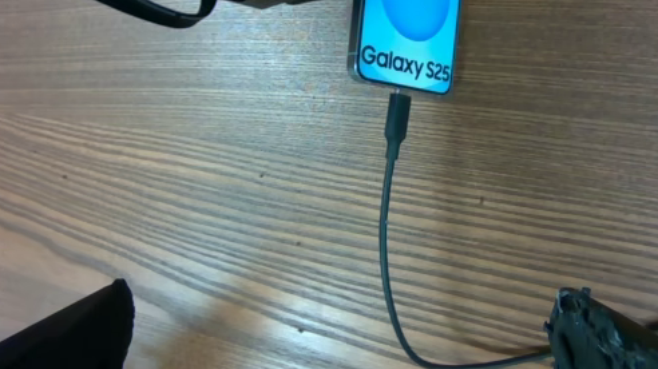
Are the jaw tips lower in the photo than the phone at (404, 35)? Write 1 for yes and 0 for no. 1
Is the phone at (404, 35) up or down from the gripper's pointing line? up
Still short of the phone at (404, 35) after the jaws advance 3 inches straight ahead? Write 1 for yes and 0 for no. 1
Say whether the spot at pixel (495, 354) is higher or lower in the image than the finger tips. lower
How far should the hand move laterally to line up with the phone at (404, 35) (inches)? right: 1.2
